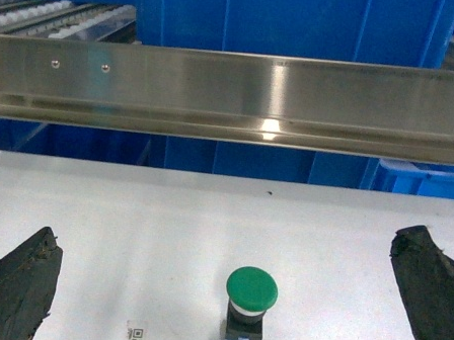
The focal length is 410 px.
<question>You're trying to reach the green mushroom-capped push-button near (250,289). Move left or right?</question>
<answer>Right</answer>
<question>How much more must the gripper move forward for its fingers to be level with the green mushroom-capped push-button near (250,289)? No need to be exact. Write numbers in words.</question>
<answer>Five inches</answer>
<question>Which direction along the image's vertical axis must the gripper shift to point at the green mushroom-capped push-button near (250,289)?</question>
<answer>Down</answer>
